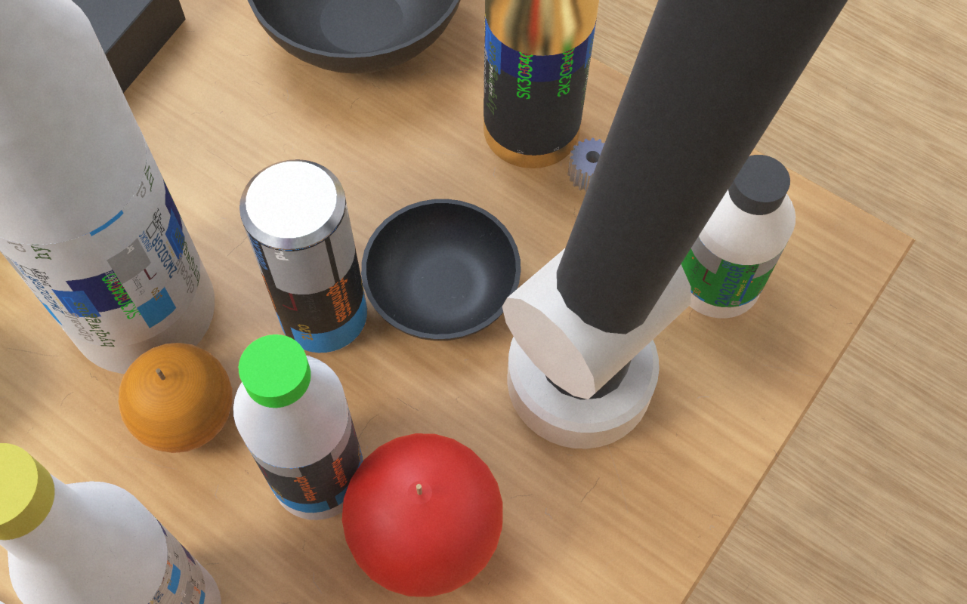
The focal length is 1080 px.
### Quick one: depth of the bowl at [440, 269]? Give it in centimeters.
66.7

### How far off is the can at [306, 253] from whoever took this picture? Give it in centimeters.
53.4

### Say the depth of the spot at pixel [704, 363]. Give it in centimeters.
64.4

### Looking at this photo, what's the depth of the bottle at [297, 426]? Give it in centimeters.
49.2

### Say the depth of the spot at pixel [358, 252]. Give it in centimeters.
67.7

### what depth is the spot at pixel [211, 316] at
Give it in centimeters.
65.4

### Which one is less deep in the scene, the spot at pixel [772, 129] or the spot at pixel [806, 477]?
spot at pixel [806, 477]

